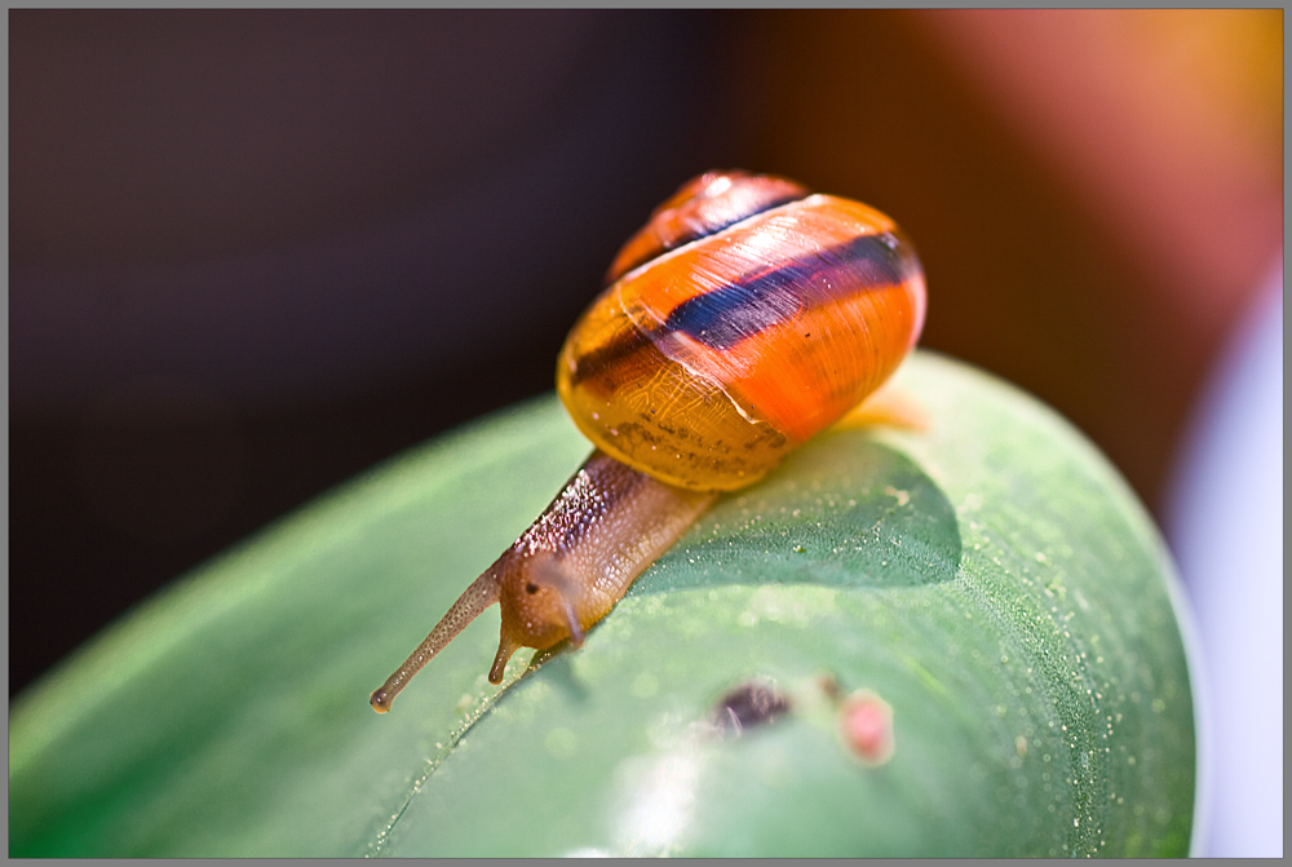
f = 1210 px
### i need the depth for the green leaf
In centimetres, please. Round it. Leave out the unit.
6

